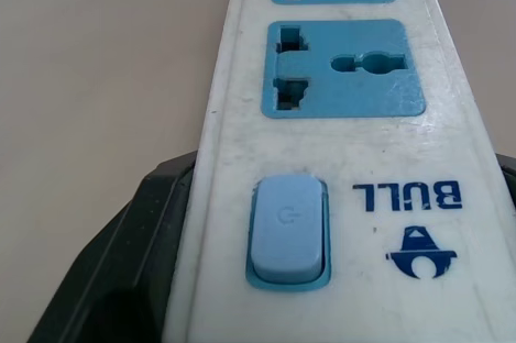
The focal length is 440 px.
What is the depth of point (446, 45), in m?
0.096
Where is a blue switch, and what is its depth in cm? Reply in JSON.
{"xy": [288, 231], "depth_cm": 6.5}
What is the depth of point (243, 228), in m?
0.068
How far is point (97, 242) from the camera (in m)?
0.064
